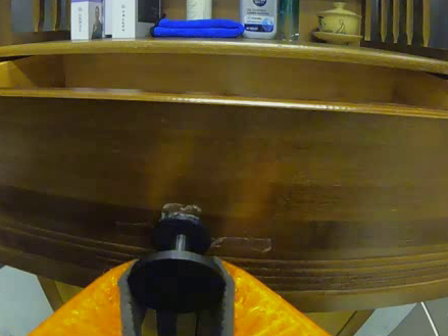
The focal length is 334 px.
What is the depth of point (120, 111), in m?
0.14
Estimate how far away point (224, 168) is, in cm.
14.6
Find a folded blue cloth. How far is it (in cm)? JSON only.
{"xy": [198, 28], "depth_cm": 47.4}
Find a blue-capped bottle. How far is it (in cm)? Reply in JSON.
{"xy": [256, 7], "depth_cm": 49.7}
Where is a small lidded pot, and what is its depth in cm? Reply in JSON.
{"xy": [339, 22], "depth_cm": 49.0}
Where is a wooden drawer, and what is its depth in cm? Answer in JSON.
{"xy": [228, 163], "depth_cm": 14.5}
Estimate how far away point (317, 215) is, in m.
0.15
